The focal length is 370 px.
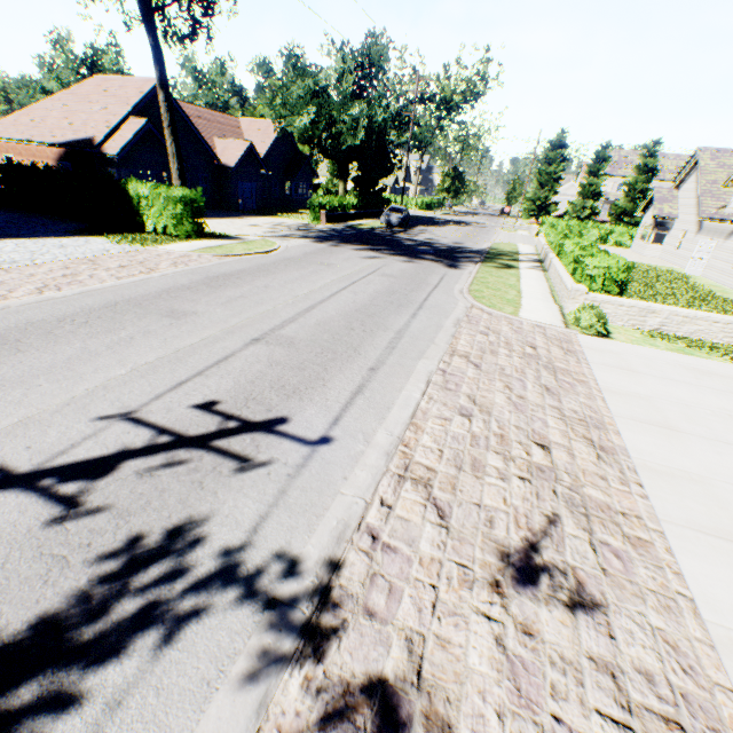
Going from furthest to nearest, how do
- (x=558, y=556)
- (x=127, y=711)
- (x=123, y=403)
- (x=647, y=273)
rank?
(x=647, y=273) → (x=123, y=403) → (x=558, y=556) → (x=127, y=711)

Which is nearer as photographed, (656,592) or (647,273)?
(656,592)

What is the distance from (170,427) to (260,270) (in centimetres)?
950

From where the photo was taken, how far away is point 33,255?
39.9 feet

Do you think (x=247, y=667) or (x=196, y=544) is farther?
(x=196, y=544)

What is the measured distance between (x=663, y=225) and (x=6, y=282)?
40895 millimetres

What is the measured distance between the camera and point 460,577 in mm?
3457

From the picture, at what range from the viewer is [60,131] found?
22094mm

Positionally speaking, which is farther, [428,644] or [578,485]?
[578,485]

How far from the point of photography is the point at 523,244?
29562 millimetres

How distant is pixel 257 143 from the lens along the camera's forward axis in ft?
115

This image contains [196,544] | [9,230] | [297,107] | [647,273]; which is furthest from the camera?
[297,107]

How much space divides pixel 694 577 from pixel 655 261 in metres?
33.5

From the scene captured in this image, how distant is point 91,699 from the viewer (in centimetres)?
245

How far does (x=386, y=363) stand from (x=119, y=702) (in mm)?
5928

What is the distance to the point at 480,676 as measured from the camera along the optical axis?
2760 mm

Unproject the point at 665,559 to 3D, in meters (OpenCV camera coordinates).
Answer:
(3.21, 2.07, 3.93)

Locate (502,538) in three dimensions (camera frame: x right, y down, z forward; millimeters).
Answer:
(1437, 1825, 3881)

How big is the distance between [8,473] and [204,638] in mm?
3115

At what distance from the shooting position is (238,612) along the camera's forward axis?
3021mm

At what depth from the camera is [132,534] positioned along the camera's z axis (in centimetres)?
355

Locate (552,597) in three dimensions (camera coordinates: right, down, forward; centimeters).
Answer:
(171, 212, 337)

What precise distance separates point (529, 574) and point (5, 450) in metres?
6.01
